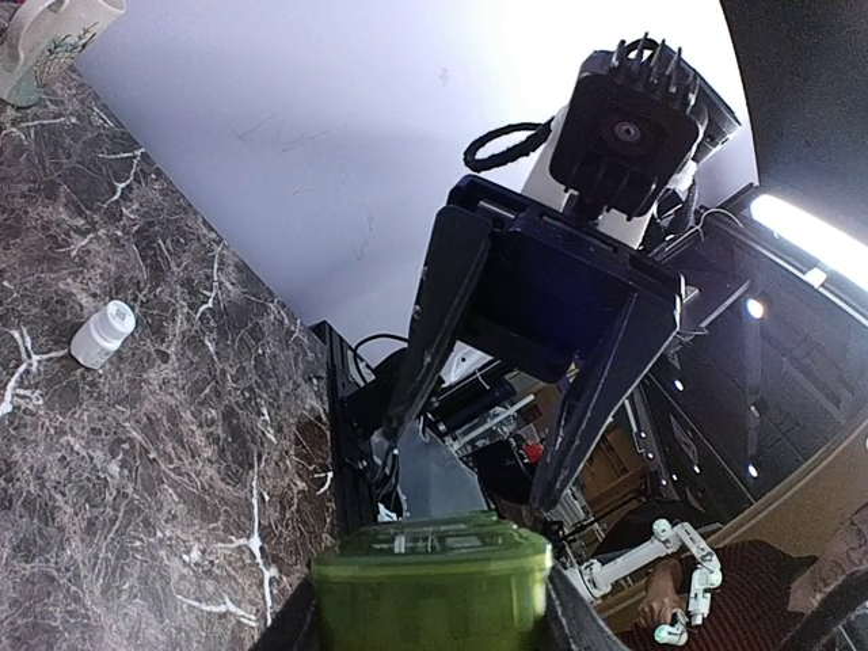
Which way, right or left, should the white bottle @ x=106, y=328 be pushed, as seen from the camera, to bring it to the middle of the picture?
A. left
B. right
B
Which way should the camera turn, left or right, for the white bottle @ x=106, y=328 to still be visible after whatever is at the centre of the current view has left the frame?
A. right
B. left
B
